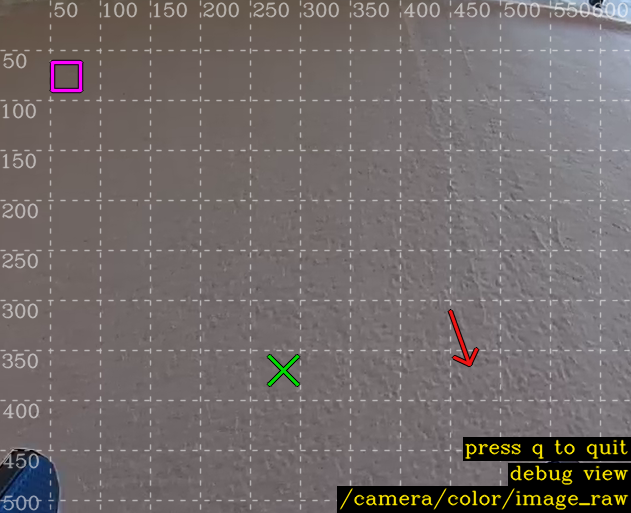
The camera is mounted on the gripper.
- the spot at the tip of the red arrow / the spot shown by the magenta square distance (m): 0.29
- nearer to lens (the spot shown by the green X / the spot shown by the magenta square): spot shown by the green X
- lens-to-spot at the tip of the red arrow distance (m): 0.23
